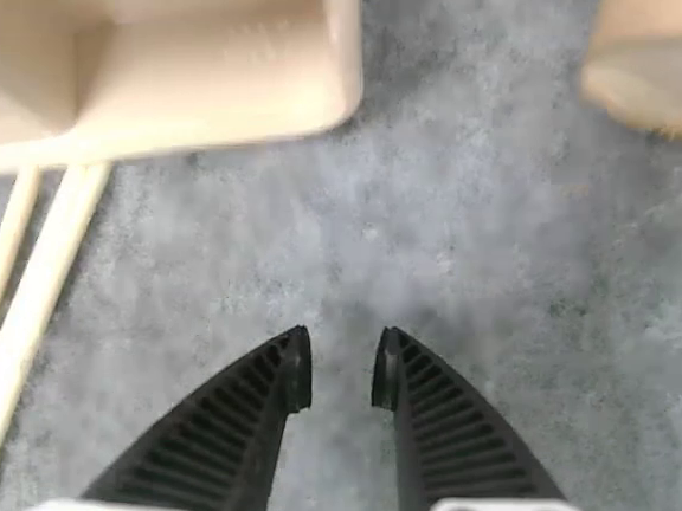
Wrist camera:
What depth does the camera see the surface at (46, 123) at? A rough figure will do. Spell it out.
Fifteen centimetres.
what's the real distance the surface at (660, 76) to the surface at (46, 123)
A rough figure will do. Spell it out.
Sixteen centimetres.
distance camera the surface at (671, 394)
A rough figure will do. Spell it out.
Fourteen centimetres.
Tell me the distance between the camera and the surface at (237, 467). A rough figure will do. Spell it out.
Nine centimetres.
How far does the surface at (129, 260) lie from the point of view of this shot? A rough figure will do. Spell it out.
Fifteen centimetres.
Check which of the surface at (660, 76) and the surface at (31, 428) is farther from the camera.
The surface at (31, 428).
